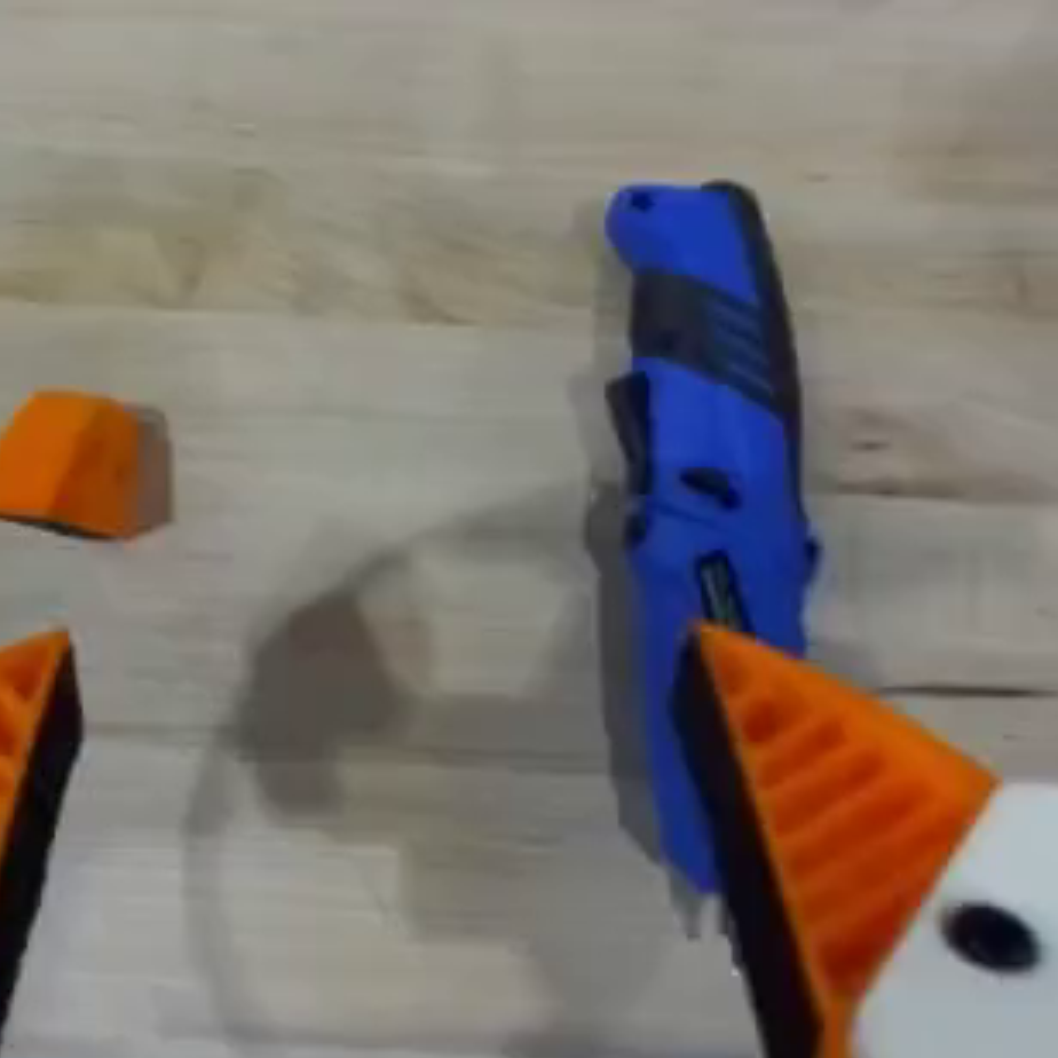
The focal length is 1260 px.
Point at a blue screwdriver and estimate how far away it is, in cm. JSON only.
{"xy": [716, 410], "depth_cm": 35.4}
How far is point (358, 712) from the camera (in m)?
0.39
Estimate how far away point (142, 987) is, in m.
0.40
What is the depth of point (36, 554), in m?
0.40
